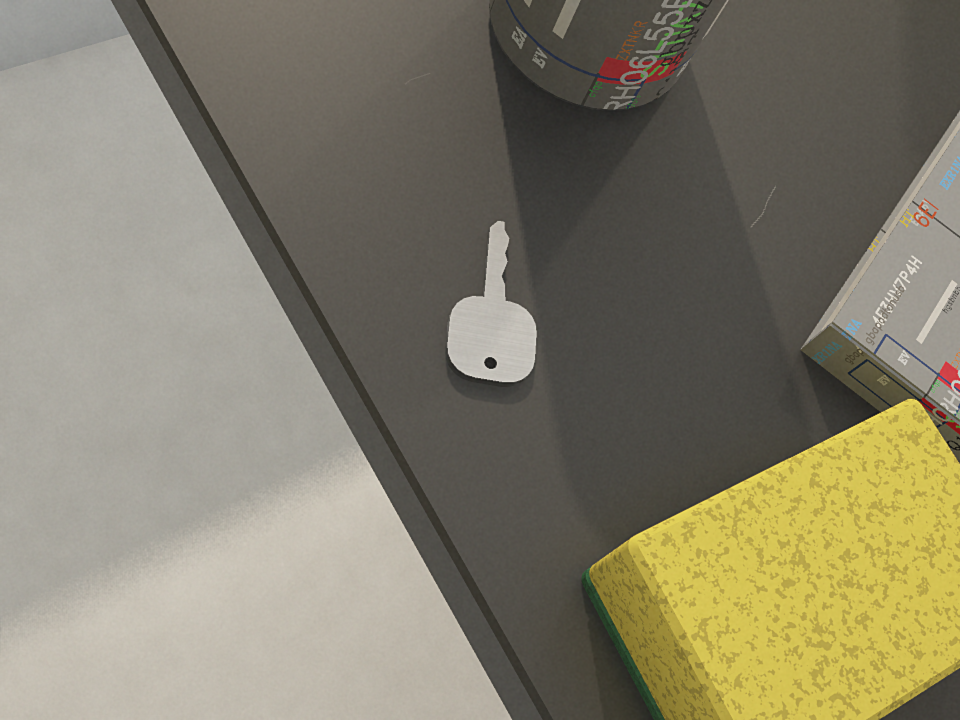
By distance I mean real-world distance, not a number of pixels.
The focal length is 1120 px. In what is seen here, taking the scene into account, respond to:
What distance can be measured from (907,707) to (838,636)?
0.061 meters

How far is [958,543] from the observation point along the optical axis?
30.6 centimetres

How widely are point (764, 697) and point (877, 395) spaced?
0.415 feet

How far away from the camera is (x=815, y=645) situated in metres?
0.284

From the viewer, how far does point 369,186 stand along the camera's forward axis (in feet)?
1.163

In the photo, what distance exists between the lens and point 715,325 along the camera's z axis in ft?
1.196

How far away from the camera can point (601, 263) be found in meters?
0.364

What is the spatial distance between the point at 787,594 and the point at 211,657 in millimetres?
679

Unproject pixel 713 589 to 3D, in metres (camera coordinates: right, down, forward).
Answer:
(0.059, 0.058, 0.283)

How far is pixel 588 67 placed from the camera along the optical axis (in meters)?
0.364

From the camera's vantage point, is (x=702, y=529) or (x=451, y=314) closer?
(x=702, y=529)

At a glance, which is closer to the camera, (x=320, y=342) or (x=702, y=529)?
(x=702, y=529)

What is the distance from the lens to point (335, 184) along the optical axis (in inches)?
13.85

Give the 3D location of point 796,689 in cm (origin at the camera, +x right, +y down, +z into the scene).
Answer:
(7.9, 8.2, 27.8)

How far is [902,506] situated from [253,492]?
704 mm

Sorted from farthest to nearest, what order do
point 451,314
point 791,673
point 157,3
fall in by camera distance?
1. point 157,3
2. point 451,314
3. point 791,673

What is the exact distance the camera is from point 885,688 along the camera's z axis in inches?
11.17

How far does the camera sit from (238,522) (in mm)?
924

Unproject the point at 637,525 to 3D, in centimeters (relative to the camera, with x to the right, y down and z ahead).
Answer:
(4.6, 4.9, 33.0)

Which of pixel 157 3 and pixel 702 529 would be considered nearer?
pixel 702 529

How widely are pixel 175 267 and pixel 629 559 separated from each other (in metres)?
0.790

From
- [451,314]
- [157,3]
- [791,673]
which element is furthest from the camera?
[157,3]

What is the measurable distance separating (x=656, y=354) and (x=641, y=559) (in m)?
0.090
